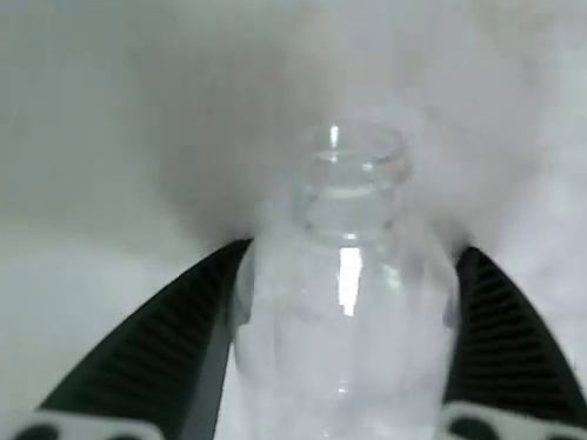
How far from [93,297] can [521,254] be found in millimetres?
106

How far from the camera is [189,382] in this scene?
9.2 cm

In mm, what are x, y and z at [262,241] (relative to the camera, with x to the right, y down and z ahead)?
(-7, 5, 124)

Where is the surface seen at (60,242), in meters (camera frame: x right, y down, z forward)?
(-0.055, 0.005, 0.127)

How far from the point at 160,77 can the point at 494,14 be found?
0.07 meters

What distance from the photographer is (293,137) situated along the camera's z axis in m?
0.11

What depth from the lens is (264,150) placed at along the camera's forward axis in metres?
0.12

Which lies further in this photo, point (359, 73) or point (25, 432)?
point (359, 73)

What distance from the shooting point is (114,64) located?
0.347 ft

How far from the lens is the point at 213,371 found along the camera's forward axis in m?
0.11

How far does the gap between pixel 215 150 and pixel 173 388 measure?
5.0 centimetres

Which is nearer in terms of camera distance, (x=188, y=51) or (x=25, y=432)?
(x=25, y=432)

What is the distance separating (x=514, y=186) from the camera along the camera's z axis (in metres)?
0.12

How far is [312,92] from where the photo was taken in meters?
0.11

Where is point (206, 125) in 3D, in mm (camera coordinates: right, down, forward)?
(-18, -20, 112)

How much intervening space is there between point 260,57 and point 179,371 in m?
0.06

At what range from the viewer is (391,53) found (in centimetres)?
10.4

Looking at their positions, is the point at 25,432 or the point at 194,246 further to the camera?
the point at 194,246

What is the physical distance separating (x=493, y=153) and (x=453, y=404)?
0.06m

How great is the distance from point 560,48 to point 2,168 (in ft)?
0.39

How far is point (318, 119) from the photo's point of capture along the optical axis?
0.364 feet
